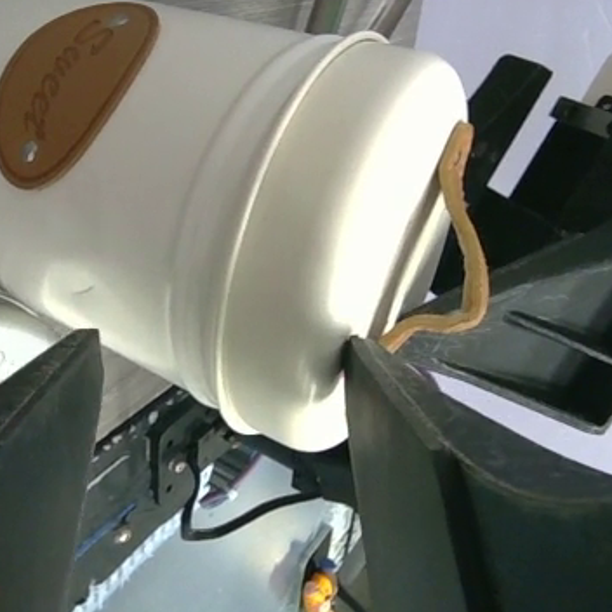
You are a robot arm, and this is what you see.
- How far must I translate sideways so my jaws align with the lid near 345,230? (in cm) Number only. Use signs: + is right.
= 2.6
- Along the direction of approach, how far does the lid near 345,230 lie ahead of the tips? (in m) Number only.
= 0.012
